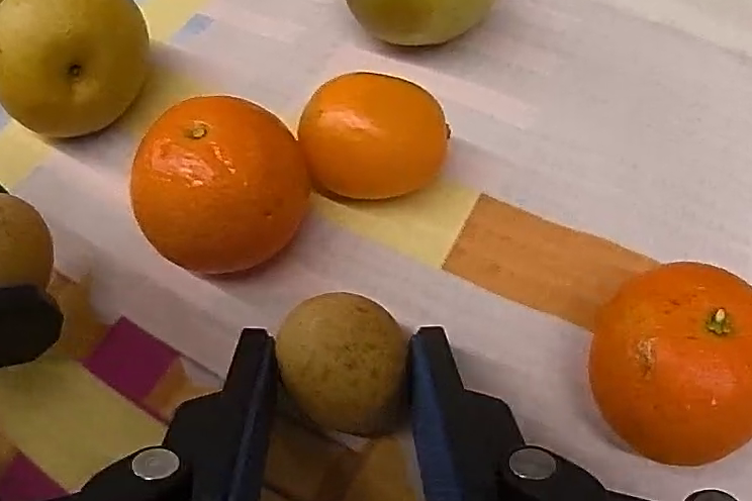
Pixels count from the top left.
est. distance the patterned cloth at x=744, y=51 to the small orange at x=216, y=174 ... 7.4 inches
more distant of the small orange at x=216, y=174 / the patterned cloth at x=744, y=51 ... the patterned cloth
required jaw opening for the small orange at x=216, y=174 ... 1.6 inches
